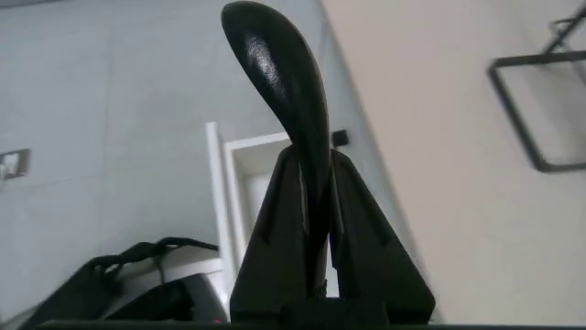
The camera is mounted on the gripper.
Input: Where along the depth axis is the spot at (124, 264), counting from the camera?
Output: Maybe 78.1 cm.
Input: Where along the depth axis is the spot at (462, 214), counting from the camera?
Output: Maybe 25.1 cm.
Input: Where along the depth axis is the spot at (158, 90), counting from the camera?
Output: Maybe 128.2 cm.
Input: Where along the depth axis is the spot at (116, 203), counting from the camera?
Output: Maybe 110.8 cm.
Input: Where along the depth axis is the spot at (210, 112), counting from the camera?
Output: Maybe 121.9 cm.
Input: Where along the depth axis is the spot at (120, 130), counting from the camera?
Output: Maybe 122.3 cm.
